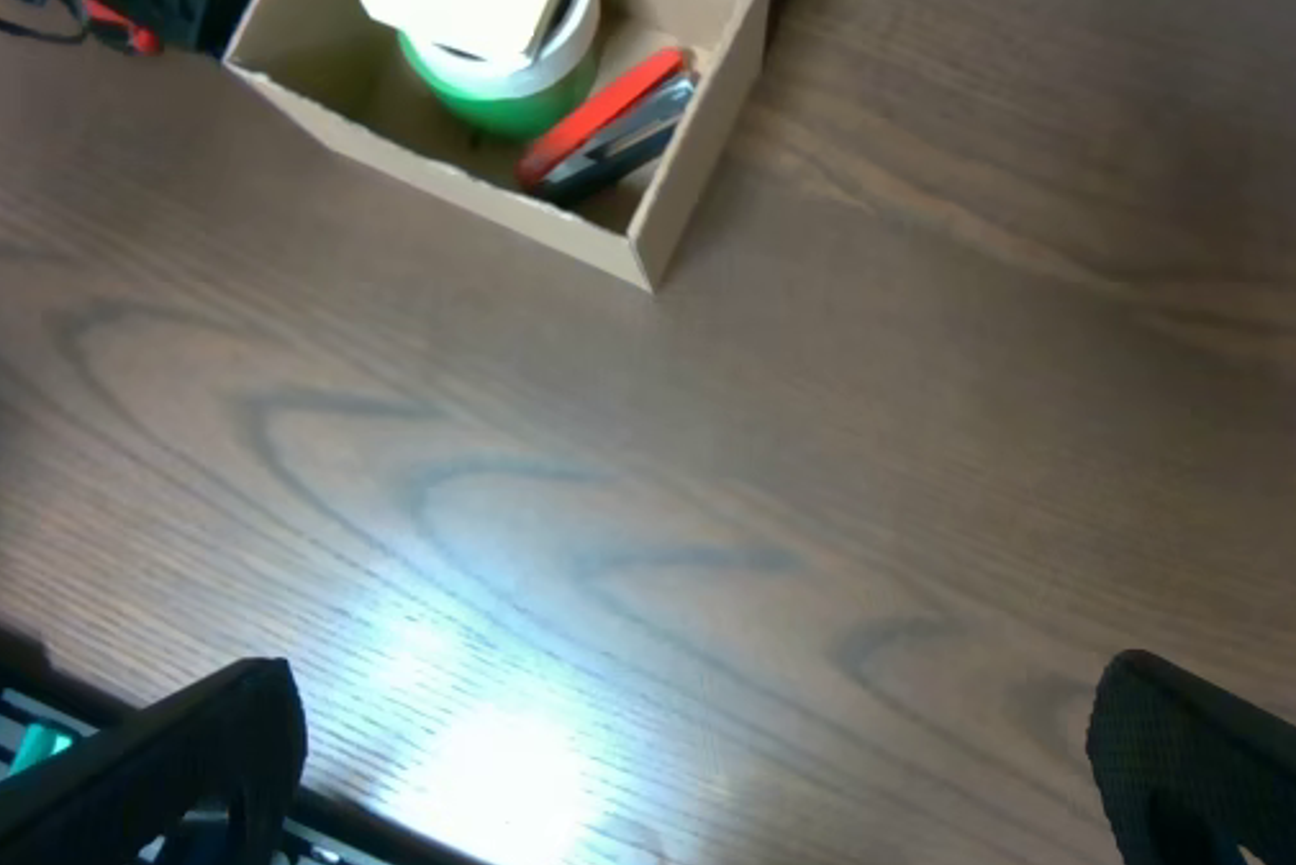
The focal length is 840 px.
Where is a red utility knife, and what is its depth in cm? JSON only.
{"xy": [632, 85], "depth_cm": 41.2}
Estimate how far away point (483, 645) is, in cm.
42.2
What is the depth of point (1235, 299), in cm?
41.9
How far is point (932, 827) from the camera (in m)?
0.41
